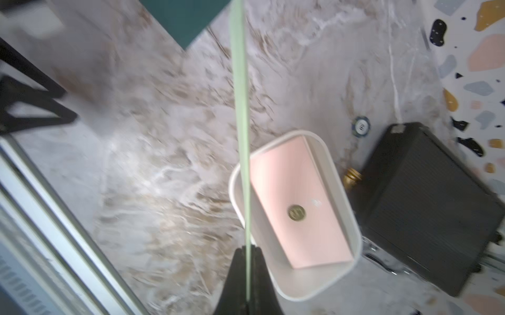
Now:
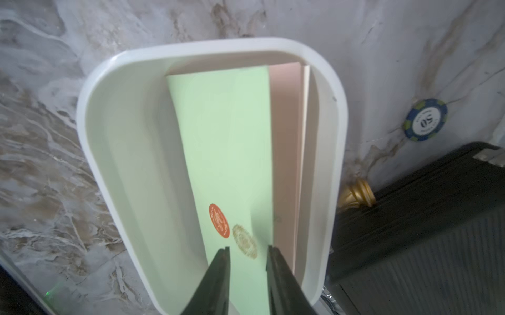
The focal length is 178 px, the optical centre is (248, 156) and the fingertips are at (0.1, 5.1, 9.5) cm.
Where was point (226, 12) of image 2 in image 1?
[256, 125]
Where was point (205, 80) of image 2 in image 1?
[268, 156]
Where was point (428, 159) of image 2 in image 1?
[374, 142]
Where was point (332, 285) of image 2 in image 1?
[364, 230]
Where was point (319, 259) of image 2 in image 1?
[349, 215]
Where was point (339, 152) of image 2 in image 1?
[329, 159]
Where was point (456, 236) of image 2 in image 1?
[403, 170]
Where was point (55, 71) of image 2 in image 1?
[187, 184]
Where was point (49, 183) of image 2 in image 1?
[186, 251]
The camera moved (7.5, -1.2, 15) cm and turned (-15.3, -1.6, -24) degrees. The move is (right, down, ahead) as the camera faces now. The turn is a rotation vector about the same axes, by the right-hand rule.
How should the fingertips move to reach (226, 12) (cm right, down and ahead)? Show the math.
Match in image 1: (256, 125)
Lens distortion: small
With the camera's turn undone = (256, 125) rotated by (15.3, 1.6, 24) degrees = (285, 81)
Disparity in y = 81 - 12 = 69 px
Pixels from centre = 81 - 156 = -75 px
Depth = (focal length × move down - pixels from centre × move ahead) / disparity = (178 × (-1.2) - (-75) × 15) / 69 = (-213.6 - (-1125)) / 69 = 911.4 / 69 = 13.2 cm
Right of the camera ≈ -1.6 cm
Down from the camera ≈ -10.1 cm
From the fingertips = (right, down, depth) - fingertips = (-1.6, -10.1, 13.2) - (0.1, 5.1, 9.5) = (-1.7, -15.2, 3.7) cm
Between the fingers? no
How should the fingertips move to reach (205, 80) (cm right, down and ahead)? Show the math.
Match in image 1: (268, 156)
Lens distortion: small
With the camera's turn undone = (268, 156) rotated by (15.3, 1.6, 24) degrees = (282, 118)
Disparity in x = 282 - 205 = 77 px
Pixels from centre = 282 - 248 = 34 px
Depth = (focal length × move right - pixels from centre × move ahead) / disparity = (178 × 7.5 - 34 × 15) / 77 = (1335 - 510) / 77 = 825 / 77 = 10.7 cm
Right of the camera ≈ -2.6 cm
Down from the camera ≈ -4.4 cm
From the fingertips = (right, down, depth) - fingertips = (-2.6, -4.4, 10.7) - (0.1, 5.1, 9.5) = (-2.7, -9.5, 1.2) cm
Between the fingers? no
